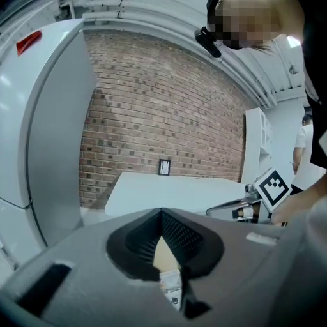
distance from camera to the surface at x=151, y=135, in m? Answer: 0.856 m
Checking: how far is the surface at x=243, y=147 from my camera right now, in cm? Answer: 141.0 cm
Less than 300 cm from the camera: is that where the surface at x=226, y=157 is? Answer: yep
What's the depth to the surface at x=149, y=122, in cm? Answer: 83.8 cm
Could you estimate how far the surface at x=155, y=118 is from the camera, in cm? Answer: 85.1 cm
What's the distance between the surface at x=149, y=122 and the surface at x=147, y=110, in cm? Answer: 11.4 cm
